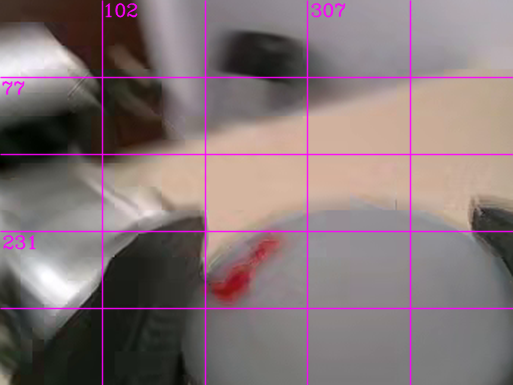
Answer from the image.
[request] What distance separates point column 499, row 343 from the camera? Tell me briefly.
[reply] About 7.1 cm from the camera.
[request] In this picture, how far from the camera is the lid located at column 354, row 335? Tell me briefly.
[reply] About 7.6 cm from the camera.
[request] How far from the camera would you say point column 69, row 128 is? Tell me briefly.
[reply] 20.5 cm or so.
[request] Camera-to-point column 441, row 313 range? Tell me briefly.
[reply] That's 7.6 cm.
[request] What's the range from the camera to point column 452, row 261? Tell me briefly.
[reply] Estimated at 8.4 cm.
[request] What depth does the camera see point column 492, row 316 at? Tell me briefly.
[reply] Around 7.4 cm.
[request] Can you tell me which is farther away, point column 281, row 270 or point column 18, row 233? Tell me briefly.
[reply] Point column 18, row 233, by depth.
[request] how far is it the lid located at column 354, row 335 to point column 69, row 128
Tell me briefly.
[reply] Just about 15.5 cm.
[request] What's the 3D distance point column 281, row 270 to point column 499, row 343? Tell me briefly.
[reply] Straight line: 3.3 cm.
